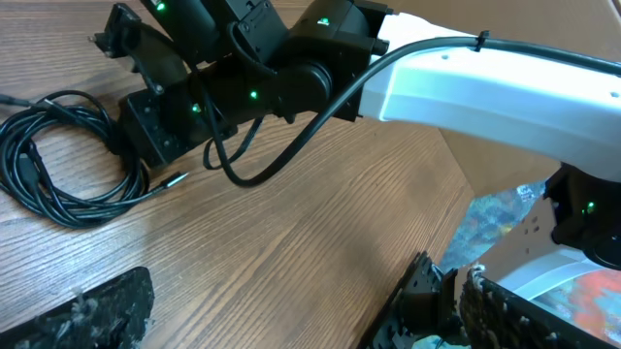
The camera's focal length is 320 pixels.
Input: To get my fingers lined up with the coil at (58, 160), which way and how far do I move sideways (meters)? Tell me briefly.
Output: 0.25 metres left, roughly.
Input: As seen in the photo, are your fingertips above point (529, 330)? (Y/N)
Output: Y.
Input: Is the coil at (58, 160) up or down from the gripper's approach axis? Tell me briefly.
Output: Go down.
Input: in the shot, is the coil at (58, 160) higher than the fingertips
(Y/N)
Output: Y.
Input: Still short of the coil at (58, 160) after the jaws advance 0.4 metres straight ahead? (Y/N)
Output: N
